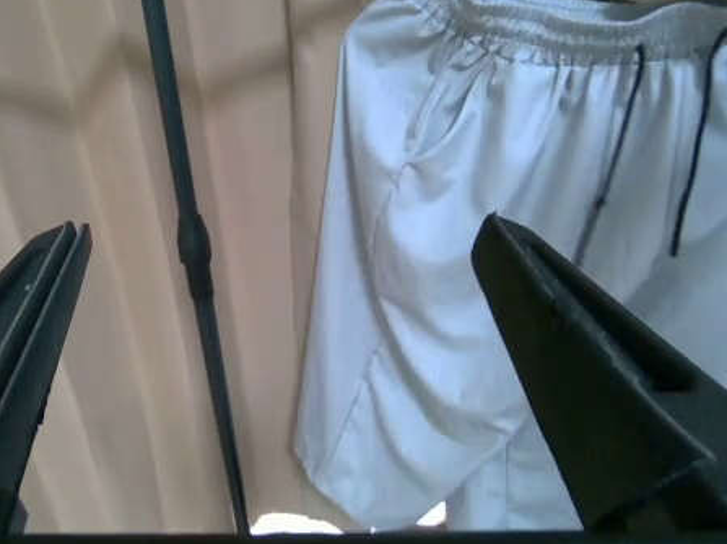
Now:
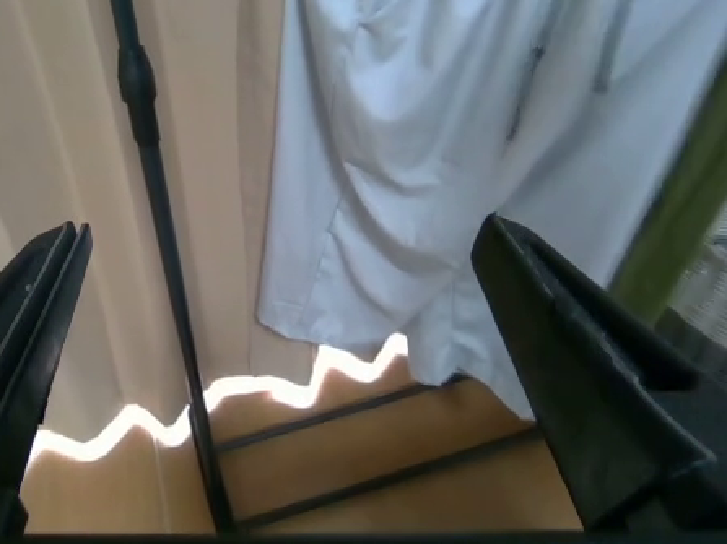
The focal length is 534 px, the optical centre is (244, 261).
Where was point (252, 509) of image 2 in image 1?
out of view
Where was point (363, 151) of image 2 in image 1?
[406, 296]
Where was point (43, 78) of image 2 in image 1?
[104, 231]
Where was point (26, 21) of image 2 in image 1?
[93, 184]
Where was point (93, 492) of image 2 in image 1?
out of view
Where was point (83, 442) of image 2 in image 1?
out of view
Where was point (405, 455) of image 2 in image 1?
out of view
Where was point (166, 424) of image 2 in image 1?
out of view
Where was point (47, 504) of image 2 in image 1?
out of view
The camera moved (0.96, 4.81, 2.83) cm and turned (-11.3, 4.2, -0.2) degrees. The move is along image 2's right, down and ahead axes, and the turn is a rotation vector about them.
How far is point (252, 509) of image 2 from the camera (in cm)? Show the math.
Match in image 1: out of view, so can't triangulate
Estimated depth ≈ 102.2 cm
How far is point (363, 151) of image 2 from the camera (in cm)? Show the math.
Match in image 1: (406, 296)
Lens distortion: small
Corrected for the turn = (406, 296) rotated by (11.3, -4.2, 0.2) degrees = (365, 191)
Parallax in y = 191 − 151 = 40 px
Pixels from centre = 191 − 261 = -70 px
Depth = (focal length × move down − pixels from centre × move ahead) ÷ parallax = (534 × 4.81 − (-70) × 2.83) ÷ 40 = (2568.54 − (-198.1)) ÷ 40 = 2766.64 ÷ 40 = 69.2 cm
